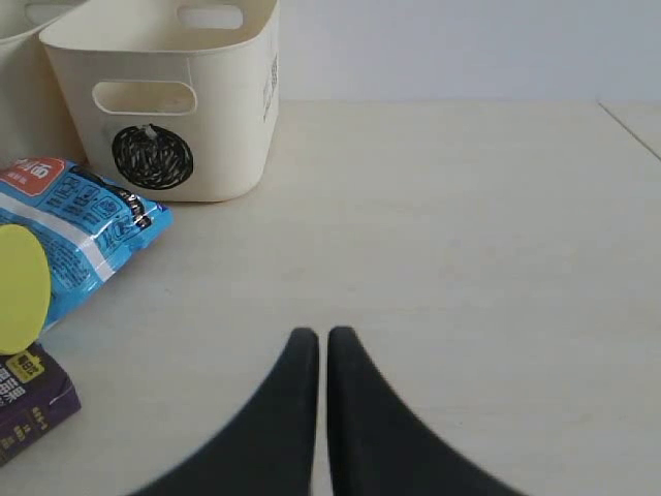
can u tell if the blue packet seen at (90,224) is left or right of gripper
Left

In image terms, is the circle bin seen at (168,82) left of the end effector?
Yes

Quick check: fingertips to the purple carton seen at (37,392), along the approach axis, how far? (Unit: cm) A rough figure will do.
13 cm

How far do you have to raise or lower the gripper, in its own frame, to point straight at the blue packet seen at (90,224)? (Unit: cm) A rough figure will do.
5 cm down

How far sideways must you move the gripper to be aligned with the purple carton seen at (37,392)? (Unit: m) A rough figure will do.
0.16 m to the left

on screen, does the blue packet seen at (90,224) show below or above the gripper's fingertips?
Above

